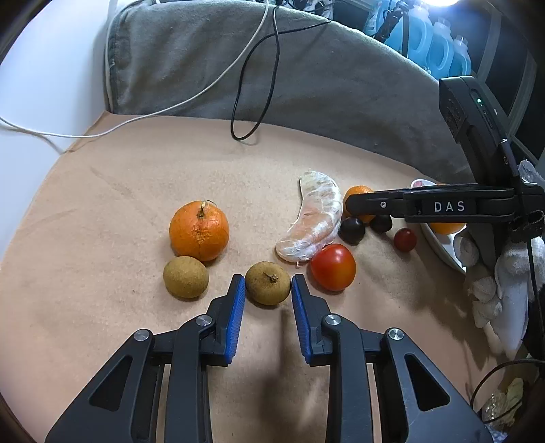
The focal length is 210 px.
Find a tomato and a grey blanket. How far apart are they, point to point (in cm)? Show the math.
Tomato: at (333, 265), depth ≈ 13.1 cm
Grey blanket: at (343, 87), depth ≈ 24.0 cm
Gap across the image ≈ 23.5 cm
Depth gap = 24.0 - 13.1 = 10.9 cm
Total distance = √(gap across the image² + depth gap²) = √(23.5² + 10.9²) = 25.9 cm
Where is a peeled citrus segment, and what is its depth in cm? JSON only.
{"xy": [315, 228], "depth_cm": 15.0}
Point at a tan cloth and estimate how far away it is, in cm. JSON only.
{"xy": [108, 217], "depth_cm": 13.6}
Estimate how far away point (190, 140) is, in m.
0.22
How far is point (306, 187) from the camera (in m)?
0.20
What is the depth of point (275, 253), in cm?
15.5
